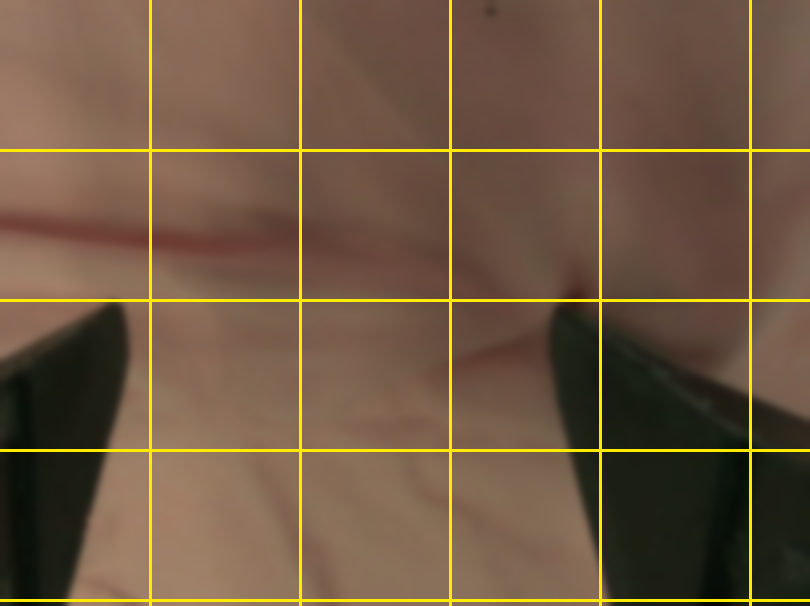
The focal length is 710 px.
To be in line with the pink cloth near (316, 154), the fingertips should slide 0.2 in to the left.
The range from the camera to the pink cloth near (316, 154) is 6.4 in.
